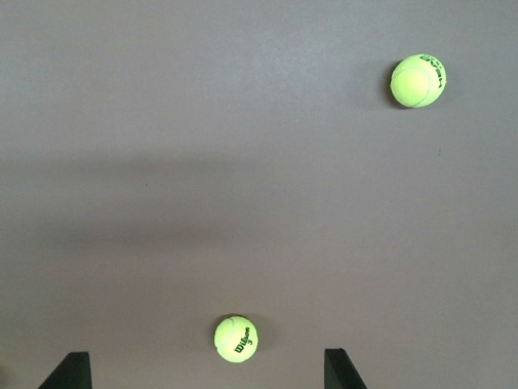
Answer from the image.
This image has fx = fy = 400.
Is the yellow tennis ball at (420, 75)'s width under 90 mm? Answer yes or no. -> yes
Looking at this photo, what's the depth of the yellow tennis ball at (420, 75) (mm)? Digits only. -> 496
